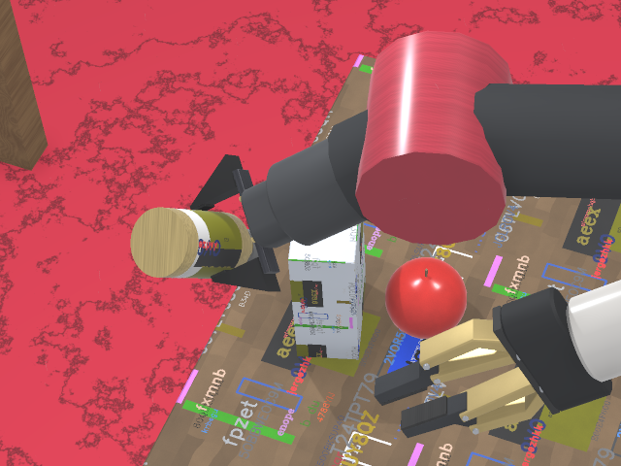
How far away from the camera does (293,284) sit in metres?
1.541

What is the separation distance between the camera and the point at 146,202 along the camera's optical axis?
280.6 cm

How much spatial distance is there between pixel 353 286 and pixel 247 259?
0.161 metres

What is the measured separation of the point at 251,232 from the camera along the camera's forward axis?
1318mm

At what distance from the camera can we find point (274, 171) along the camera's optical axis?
1.303 meters

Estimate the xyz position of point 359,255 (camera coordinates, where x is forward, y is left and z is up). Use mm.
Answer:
(1570, -46, -21)

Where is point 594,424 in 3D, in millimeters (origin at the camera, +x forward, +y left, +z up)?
(1576, -267, -180)

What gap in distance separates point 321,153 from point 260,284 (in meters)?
0.122

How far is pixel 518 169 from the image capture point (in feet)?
3.964

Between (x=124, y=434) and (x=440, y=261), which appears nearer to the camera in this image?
(x=440, y=261)

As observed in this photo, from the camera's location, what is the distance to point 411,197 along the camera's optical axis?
1.226m

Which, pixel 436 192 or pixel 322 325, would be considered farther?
pixel 322 325

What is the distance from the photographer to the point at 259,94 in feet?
9.649

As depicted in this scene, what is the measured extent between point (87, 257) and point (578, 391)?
5.648 ft

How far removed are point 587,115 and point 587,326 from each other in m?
0.188

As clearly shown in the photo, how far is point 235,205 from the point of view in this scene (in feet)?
9.166

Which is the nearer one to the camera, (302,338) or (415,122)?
(415,122)
